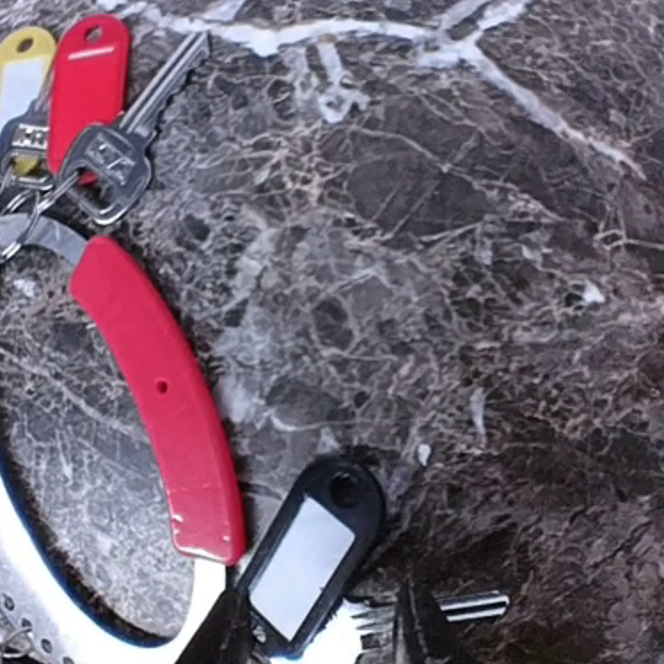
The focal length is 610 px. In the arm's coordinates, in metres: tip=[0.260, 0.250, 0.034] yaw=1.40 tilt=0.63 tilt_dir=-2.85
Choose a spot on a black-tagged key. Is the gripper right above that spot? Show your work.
Black-tagged key: pixel (311, 551)
Where the gripper would land: (352, 581)
Gap right in the image ≈ -0.009 m
Gap up in the image ≈ 0.006 m
Image right, in the arm's axes = (cos(yaw), sin(yaw)) = (cos(1.40), sin(1.40)) = (0.170, 0.985)
Image up, in the arm's axes = (-sin(yaw), cos(yaw)) = (-0.985, 0.170)
Move = gap right × image right + gap up × image up = -0.009 × (0.170, 0.985) + 0.006 × (-0.985, 0.170) = (-0.007, -0.008) m
Target = tip + move = (0.260, 0.250) + (-0.007, -0.008) = (0.253, 0.242) m
Distance to move = √((-0.007)² + (-0.008)²) = 0.011 m
Lined up (within 0.02 m)? 0.011 < 0.02, so yes
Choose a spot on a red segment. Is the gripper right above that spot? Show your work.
Red segment: pixel (151, 395)
Where the gripper would land: (352, 581)
Gap right in the image ≈ -0.046 m
Gap up in the image ≈ 0.037 m
Image right, in the arm's axes = (cos(yaw), sin(yaw)) = (cos(1.40), sin(1.40)) = (0.170, 0.985)
Image up, in the arm's axes = (-sin(yaw), cos(yaw)) = (-0.985, 0.170)
Move = gap right × image right + gap up × image up = -0.046 × (0.170, 0.985) + 0.037 × (-0.985, 0.170) = (-0.044, -0.039) m
Target = tip + move = (0.260, 0.250) + (-0.044, -0.039) = (0.216, 0.211) m
Distance to move = √((-0.044)² + (-0.039)²) = 0.059 m
Lined up (within 0.02 m)? 0.059 ≥ 0.02, so no
